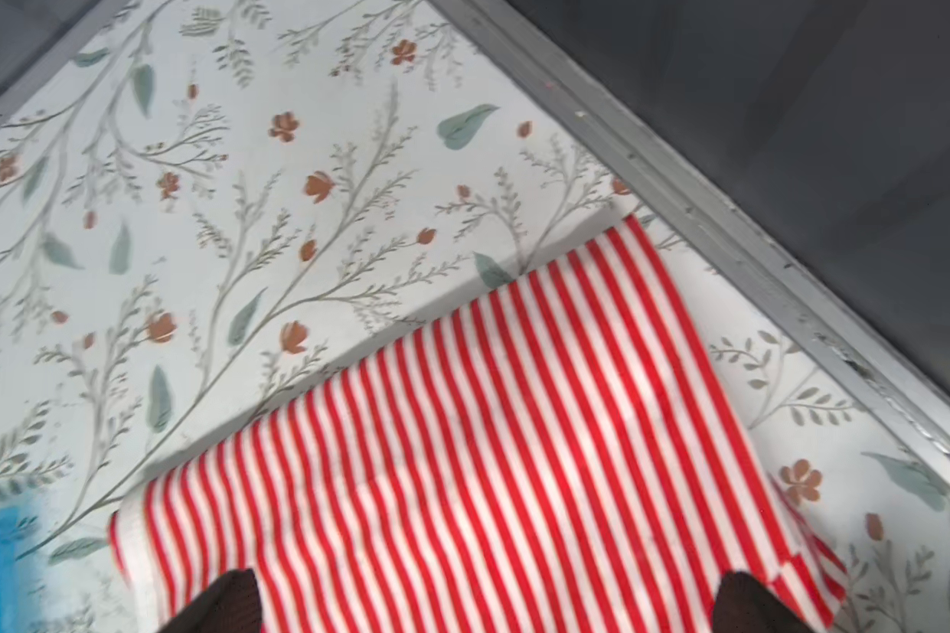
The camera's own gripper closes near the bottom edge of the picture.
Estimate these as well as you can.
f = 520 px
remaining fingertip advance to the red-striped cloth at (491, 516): 3.9 in
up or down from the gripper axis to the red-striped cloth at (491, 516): down
